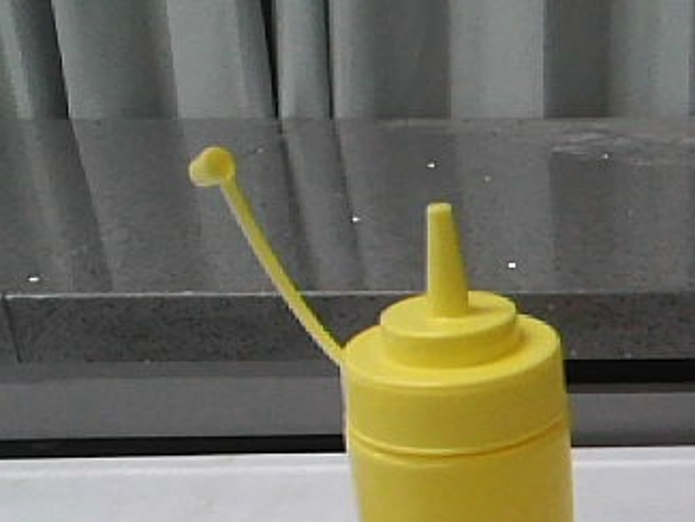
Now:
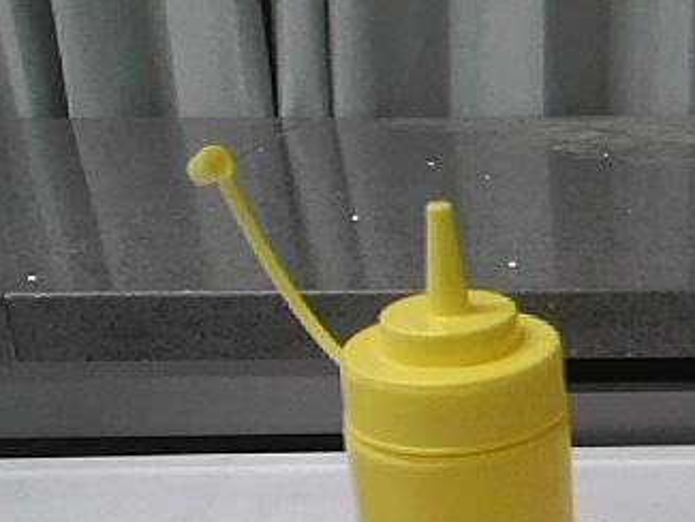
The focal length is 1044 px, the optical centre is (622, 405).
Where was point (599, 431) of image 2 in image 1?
[599, 431]
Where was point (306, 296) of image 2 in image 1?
[307, 297]
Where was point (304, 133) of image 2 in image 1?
[305, 134]
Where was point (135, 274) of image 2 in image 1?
[136, 276]
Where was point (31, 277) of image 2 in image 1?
[32, 278]
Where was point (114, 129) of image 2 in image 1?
[114, 130]
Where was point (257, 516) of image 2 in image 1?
[258, 517]
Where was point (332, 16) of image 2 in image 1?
[332, 17]
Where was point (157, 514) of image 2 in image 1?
[157, 515]
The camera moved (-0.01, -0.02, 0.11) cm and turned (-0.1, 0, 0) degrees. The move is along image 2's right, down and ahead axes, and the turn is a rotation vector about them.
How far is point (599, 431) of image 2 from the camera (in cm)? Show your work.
Same point in image 1: (599, 431)
Lens distortion: small
Without the rotation = (599, 431) rotated by (0.1, 0, 0) degrees = (599, 429)
Disparity in y = 429 - 431 = -2 px, too small to triangulate
Depth: about 58.9 cm
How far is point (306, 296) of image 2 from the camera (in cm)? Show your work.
Same point in image 1: (307, 297)
Lens distortion: small
Without the rotation = (307, 297) rotated by (0.1, 0, 0) degrees = (307, 295)
Disparity in x = 307 - 306 = 1 px, too small to triangulate
Depth: about 55.0 cm
